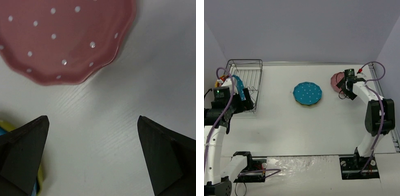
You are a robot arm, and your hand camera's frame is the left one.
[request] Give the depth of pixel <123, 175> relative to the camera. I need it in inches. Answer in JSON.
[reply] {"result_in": 9.7}
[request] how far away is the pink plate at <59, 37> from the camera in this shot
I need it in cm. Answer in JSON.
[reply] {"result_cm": 20.4}
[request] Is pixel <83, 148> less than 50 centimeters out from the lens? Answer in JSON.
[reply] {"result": true}
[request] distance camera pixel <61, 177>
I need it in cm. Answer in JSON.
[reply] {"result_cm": 27.3}
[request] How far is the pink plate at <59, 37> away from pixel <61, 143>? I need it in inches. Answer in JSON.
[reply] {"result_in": 6.3}
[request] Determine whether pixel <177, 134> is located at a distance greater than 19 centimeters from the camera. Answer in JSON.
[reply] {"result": false}
